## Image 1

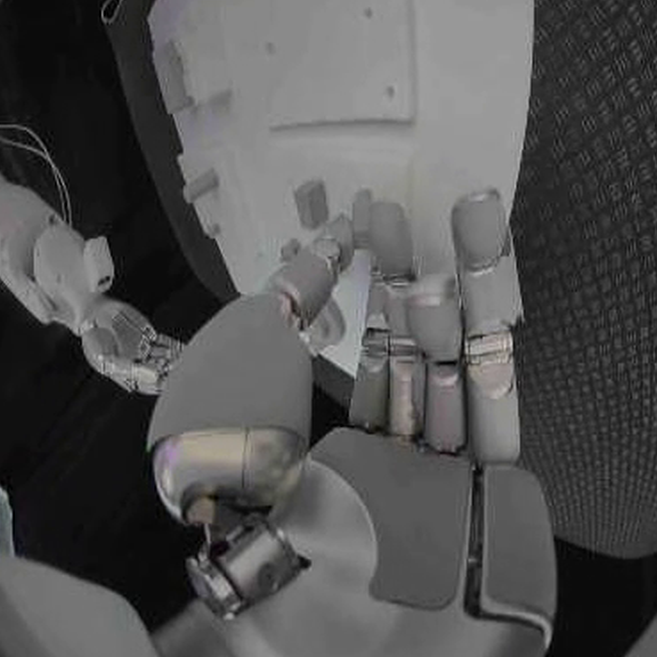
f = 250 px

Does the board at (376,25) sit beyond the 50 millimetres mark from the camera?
yes
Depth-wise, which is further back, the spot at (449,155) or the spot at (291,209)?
the spot at (291,209)
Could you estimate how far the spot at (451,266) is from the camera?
about 125 millimetres
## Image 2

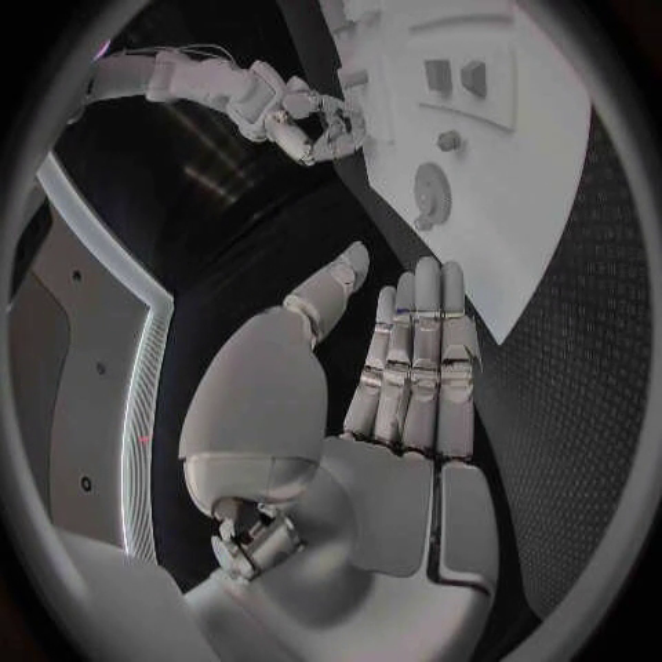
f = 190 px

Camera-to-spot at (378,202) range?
about 429 millimetres
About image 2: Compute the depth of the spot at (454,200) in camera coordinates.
about 163 millimetres
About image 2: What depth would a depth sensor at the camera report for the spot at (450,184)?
about 158 millimetres
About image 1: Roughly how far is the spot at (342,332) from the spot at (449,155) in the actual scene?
about 161 millimetres
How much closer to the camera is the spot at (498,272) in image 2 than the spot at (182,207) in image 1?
279 millimetres
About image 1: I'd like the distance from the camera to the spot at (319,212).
about 146 millimetres
